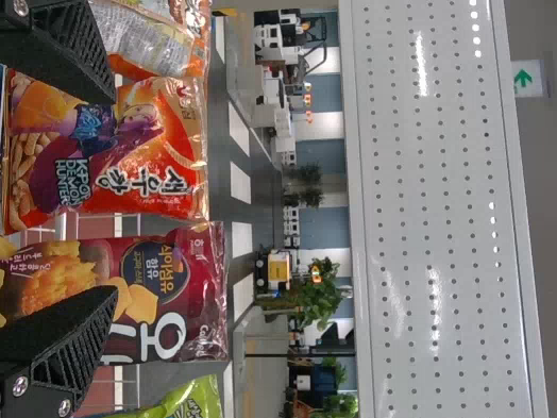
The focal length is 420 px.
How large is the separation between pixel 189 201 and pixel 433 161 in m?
0.27

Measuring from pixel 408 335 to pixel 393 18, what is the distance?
1.184 feet

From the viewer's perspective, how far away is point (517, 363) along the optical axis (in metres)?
0.44

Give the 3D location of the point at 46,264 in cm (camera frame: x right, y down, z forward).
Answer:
(-21.8, 5.2, 39.2)

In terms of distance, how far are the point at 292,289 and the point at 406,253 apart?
7426 millimetres

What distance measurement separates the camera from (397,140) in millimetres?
470

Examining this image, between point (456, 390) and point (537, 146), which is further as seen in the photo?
point (537, 146)

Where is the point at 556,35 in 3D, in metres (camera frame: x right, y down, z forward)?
(1.577, -0.986, 2.323)

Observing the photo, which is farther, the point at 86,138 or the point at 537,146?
the point at 537,146

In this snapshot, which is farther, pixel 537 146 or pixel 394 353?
pixel 537 146

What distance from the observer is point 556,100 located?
7.674ft

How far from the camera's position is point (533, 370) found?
0.44 metres

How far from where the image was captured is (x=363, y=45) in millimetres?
483

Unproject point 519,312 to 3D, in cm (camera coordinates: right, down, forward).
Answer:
(25.4, 10.9, 44.3)

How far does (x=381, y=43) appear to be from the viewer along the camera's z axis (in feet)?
1.58

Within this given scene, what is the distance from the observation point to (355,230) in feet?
1.52

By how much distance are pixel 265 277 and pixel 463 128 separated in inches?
283.05

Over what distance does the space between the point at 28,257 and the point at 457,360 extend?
44.1 centimetres

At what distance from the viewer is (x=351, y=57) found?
482mm

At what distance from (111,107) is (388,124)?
11.81 inches

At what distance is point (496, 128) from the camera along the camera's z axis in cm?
46.3
